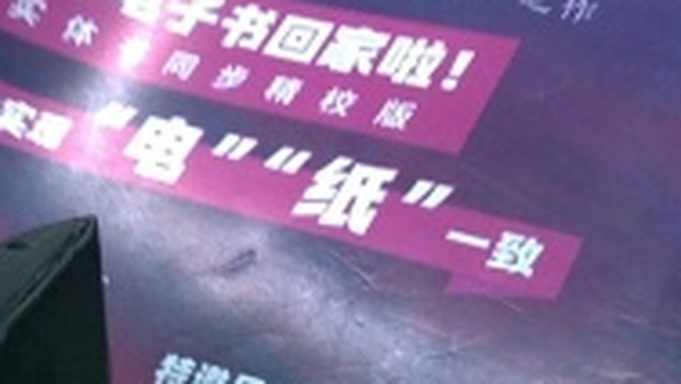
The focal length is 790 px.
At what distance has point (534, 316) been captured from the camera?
0.101 meters

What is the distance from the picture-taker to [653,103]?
114mm

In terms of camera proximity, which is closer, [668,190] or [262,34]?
[668,190]

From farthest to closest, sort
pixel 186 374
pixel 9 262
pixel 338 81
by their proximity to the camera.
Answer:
pixel 338 81 → pixel 186 374 → pixel 9 262

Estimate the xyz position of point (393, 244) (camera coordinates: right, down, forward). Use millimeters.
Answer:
(7, 7, 110)

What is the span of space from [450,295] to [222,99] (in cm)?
5.0

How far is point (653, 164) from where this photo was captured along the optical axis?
109 mm

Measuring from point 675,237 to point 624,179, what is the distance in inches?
0.42

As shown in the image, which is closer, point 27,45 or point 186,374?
point 186,374

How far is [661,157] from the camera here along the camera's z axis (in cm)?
10.9

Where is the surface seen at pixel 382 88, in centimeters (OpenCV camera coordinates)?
(0.7, -1.6, 12.4)

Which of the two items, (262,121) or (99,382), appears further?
(262,121)

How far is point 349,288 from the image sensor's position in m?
0.108

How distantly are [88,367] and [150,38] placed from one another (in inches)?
2.91

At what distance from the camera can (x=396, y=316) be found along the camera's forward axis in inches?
4.11

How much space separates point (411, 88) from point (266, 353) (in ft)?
0.153

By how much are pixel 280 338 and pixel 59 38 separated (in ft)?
0.231

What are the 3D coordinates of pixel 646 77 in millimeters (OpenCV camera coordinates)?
(45, -17, 116)

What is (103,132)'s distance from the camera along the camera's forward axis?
0.129 meters

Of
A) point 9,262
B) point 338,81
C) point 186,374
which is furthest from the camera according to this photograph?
point 338,81

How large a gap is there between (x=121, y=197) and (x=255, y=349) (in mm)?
34

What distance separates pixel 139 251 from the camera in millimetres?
116

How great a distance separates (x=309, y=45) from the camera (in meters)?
0.130
